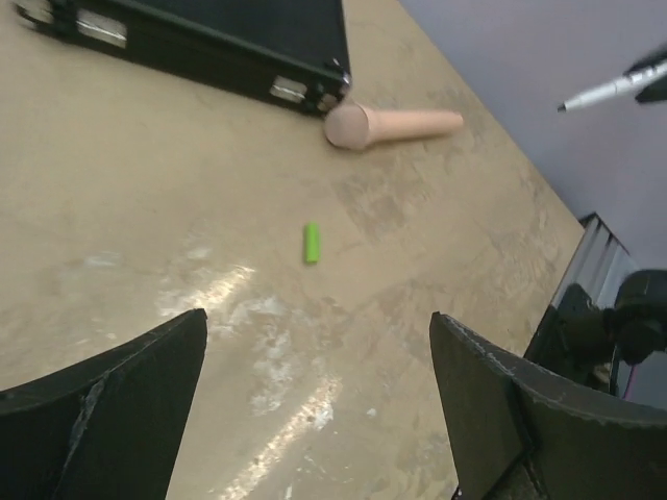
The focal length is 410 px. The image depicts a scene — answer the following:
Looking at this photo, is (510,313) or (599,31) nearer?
(510,313)

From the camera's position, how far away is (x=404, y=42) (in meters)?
0.630

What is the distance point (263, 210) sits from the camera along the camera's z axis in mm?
385

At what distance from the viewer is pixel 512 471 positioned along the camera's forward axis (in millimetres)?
84

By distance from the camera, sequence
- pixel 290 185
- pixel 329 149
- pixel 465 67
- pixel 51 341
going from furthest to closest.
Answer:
pixel 465 67, pixel 329 149, pixel 290 185, pixel 51 341

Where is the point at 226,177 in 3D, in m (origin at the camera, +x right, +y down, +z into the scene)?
(-0.106, -0.071, 0.379)

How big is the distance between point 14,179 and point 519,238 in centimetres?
56.9

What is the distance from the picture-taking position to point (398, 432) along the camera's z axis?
36.4 centimetres

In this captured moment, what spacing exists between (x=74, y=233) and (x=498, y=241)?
481 mm

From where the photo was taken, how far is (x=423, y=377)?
0.401 meters

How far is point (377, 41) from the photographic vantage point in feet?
1.946

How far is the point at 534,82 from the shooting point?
2.107 feet

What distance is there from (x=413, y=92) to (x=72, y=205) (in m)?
0.462

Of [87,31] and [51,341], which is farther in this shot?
[87,31]

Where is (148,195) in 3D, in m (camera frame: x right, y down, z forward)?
(-0.159, -0.048, 0.336)

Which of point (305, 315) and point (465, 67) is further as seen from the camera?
point (465, 67)

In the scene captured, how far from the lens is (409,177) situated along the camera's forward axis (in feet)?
1.663

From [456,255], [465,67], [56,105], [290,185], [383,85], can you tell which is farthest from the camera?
[465,67]

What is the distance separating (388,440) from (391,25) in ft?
1.935

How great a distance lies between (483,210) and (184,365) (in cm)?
50.7

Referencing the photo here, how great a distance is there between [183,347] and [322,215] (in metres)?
0.305

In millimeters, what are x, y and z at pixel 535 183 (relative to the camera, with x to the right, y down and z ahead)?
(317, -113, 657)

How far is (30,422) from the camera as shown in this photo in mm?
61
